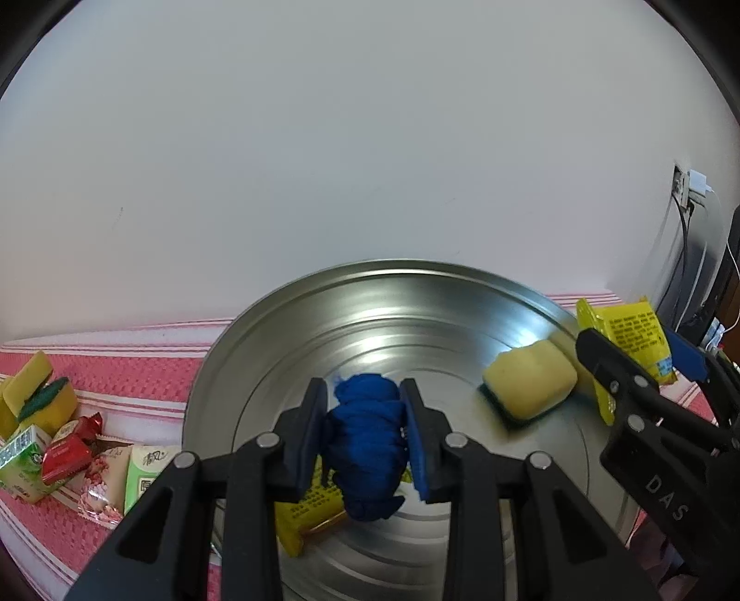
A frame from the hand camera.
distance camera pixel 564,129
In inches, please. roughly 7.8 in
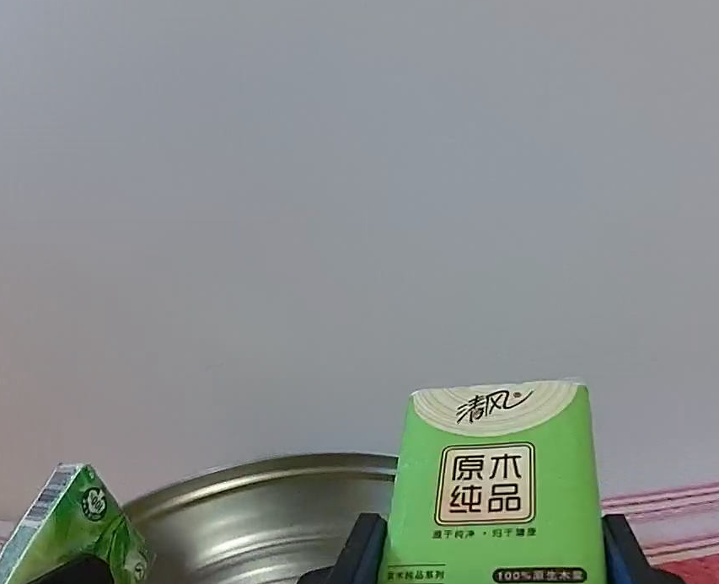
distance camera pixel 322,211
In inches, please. roughly 13.2 in
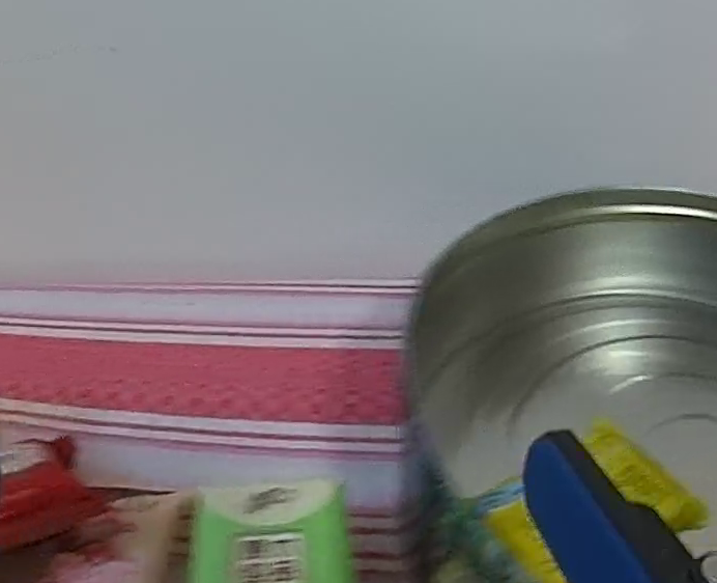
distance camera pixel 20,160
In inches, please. roughly 12.6 in
